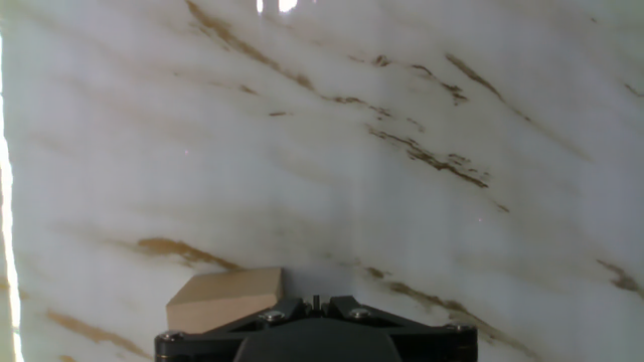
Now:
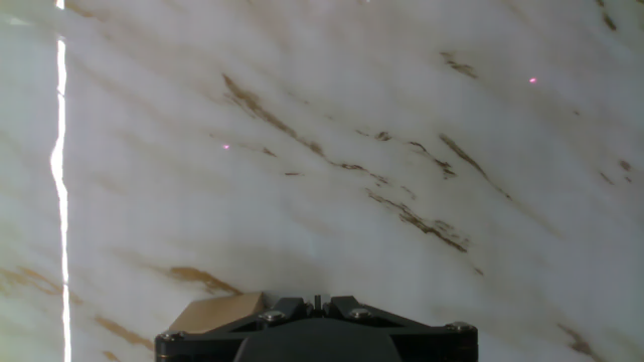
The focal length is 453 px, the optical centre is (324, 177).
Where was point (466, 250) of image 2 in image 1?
[486, 185]
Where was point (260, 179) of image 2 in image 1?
[240, 123]
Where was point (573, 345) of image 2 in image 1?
[616, 281]
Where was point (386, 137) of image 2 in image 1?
[385, 61]
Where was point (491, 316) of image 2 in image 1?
[522, 260]
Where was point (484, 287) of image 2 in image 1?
[511, 226]
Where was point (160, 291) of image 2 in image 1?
[127, 271]
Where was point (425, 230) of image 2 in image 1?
[438, 167]
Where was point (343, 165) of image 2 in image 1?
[337, 99]
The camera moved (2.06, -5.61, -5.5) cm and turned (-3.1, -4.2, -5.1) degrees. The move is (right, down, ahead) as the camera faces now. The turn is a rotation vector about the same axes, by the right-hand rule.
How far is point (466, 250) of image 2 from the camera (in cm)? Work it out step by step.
Same point in image 1: (486, 185)
Lens distortion: small
With the camera's turn undone = (486, 185) rotated by (3.1, 4.2, 5.1) degrees = (524, 177)
Disparity in y = 177 - 250 = -73 px
Pixels from centre = 177 - 177 = 0 px
Depth = (focal length · move down - pixels from centre · move ahead) / disparity = (453 · (-5.61) - 0 · (-5.5)) / (-73) = (-2541.33 - 0) / (-73) = -2541.33 / (-73) = 34.8 cm
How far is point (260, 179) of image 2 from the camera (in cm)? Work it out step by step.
Same point in image 1: (240, 123)
Lens distortion: small
With the camera's turn undone = (240, 123) rotated by (3.1, 4.2, 5.1) degrees = (280, 93)
Disparity in y = 93 - 179 = -86 px
Pixels from centre = 93 - 177 = -84 px
Depth = (focal length · move down - pixels from centre · move ahead) / disparity = (453 · (-5.61) - (-84) · (-5.5)) / (-86) = (-2541.33 - 462) / (-86) = -3003.33 / (-86) = 34.9 cm
